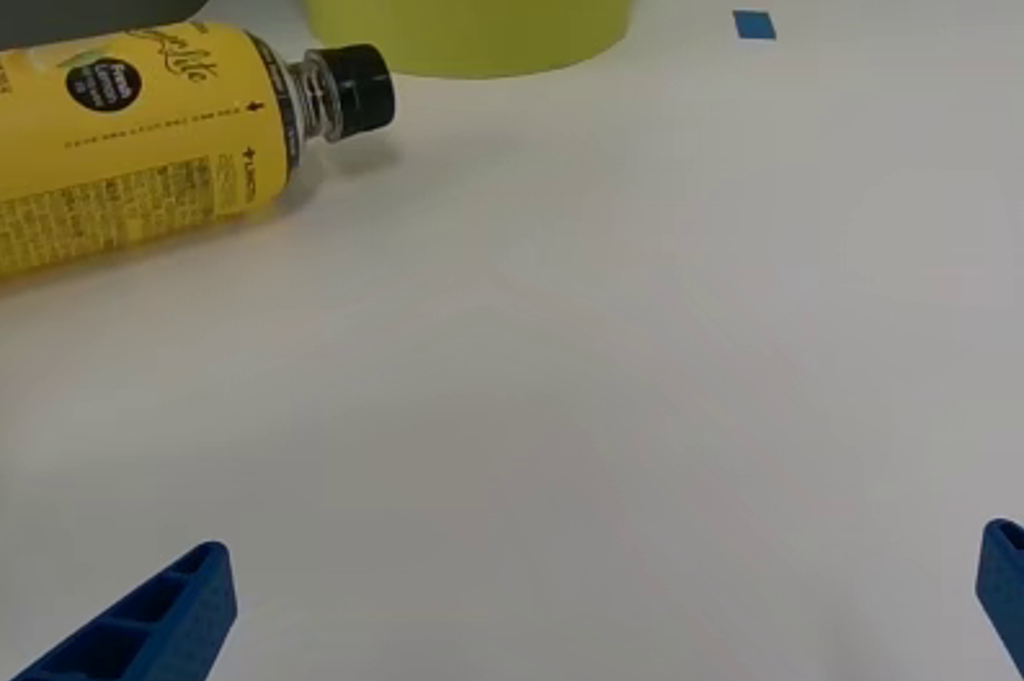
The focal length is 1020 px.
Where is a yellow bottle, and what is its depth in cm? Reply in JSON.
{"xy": [132, 138], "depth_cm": 29.2}
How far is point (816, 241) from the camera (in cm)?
34.6
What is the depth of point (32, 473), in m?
0.243
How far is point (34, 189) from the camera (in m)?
0.282
